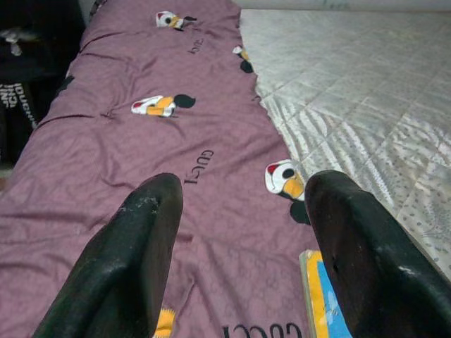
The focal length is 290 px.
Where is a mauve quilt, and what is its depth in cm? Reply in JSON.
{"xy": [158, 98], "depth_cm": 64.7}
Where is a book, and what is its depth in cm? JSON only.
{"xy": [326, 320], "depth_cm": 31.9}
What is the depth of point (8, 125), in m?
0.946
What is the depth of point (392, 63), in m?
0.887
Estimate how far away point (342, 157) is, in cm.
56.9
